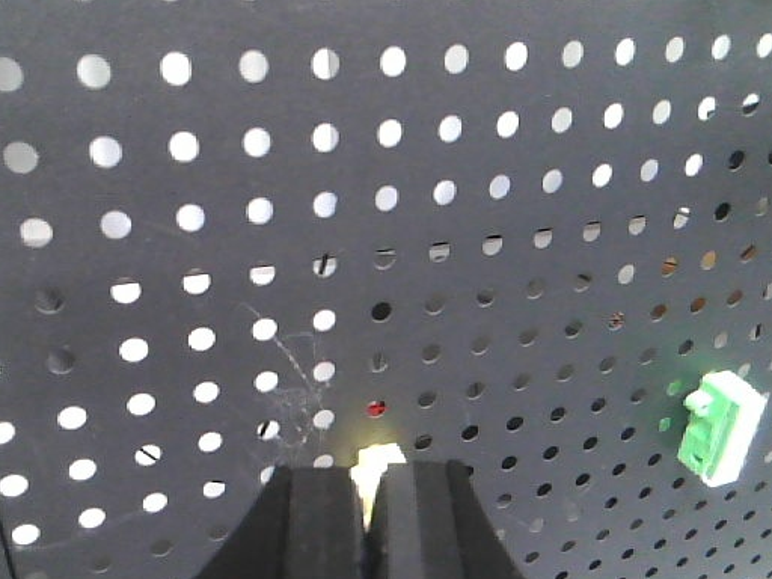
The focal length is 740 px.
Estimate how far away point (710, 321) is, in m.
0.24
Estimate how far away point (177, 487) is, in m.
0.20
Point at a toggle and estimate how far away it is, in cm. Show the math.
Position in the image: (716, 424)
Opposite edges: (699, 476), (735, 374)
Size in pixels = √((735 - 699)² + (476 - 374)²) = 108 px
Real size ≈ 3.8 cm
Distance from the camera = focal length × real size / size in pixels = 740 × 3.8 / 108 = 26.0 cm
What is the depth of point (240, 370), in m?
0.19
